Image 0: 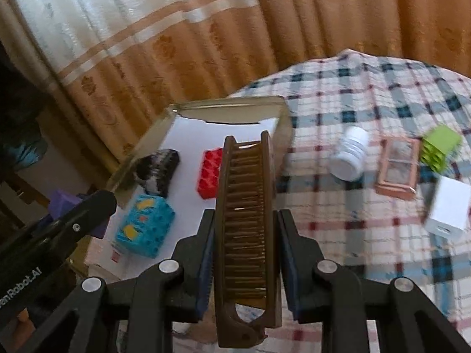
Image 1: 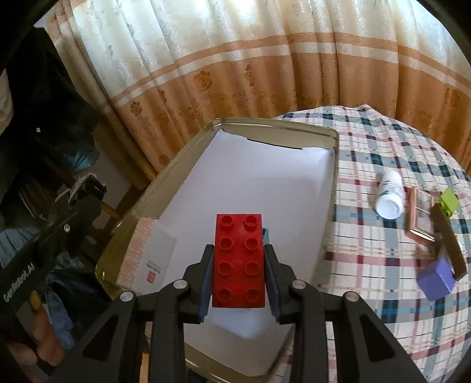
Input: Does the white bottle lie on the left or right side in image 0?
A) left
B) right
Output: B
